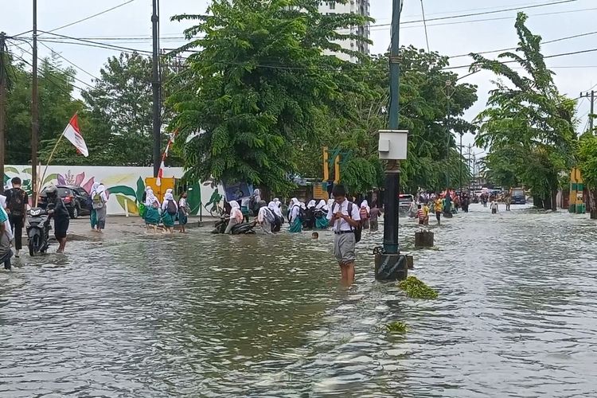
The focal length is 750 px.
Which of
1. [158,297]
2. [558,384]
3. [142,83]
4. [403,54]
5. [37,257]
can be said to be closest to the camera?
[558,384]

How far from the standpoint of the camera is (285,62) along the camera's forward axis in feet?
108

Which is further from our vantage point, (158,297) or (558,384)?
(158,297)

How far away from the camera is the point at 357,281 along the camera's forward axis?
553 inches

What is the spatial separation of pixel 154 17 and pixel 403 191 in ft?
118

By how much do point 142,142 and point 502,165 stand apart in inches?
1400

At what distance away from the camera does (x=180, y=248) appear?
2127 cm

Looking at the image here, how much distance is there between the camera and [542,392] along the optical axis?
6.67m

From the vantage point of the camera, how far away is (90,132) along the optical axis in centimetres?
5622

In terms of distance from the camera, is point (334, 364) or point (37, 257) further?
point (37, 257)

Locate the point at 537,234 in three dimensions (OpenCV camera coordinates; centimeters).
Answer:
(926, 137, 2891)

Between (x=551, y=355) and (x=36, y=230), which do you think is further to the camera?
(x=36, y=230)

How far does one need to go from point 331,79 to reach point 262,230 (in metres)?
9.33

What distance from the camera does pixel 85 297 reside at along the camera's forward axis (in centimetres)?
1205

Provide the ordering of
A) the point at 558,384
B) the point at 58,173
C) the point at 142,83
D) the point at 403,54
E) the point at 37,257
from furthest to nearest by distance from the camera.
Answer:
the point at 403,54 → the point at 142,83 → the point at 58,173 → the point at 37,257 → the point at 558,384

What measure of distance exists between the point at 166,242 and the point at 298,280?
1014cm

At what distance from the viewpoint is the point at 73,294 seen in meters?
12.4

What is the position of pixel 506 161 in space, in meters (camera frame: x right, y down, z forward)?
(18.15, -3.23, 65.12)

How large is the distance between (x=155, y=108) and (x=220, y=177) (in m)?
4.00

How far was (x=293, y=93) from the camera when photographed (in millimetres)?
33375

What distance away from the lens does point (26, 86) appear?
5662 centimetres

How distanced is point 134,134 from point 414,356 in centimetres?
4866

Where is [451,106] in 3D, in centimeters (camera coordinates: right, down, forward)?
(1443, -873, 7031)
